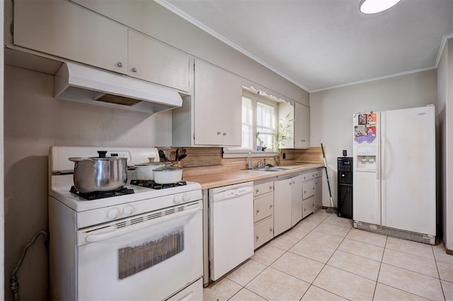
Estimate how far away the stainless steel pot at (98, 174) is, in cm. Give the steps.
Endpoints: (68, 159), (127, 159)
Real size: about 32.8 cm
Apparent size = 127 - 68 = 59 px
Focal length: about 210 px
Depth = focal length * real size / apparent size = 210 * 32.8 / 59 = 116.7 cm
